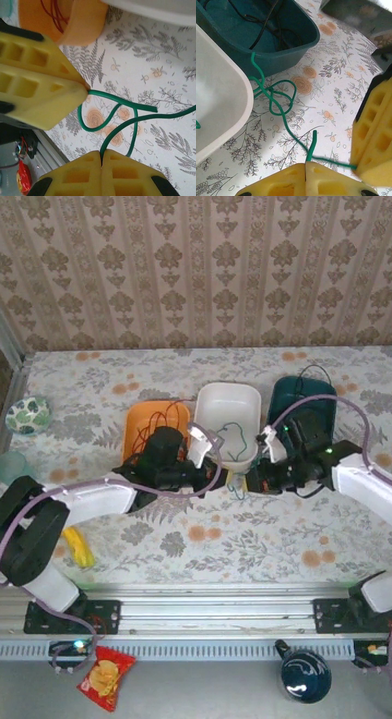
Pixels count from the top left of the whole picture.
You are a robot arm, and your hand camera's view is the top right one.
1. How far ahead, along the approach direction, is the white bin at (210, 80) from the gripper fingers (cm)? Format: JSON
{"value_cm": 12.6}
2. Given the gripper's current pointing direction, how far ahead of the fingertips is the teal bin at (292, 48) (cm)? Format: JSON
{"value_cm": 16.6}
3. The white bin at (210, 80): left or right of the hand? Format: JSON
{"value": "left"}
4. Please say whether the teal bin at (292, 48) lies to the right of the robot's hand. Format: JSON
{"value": false}
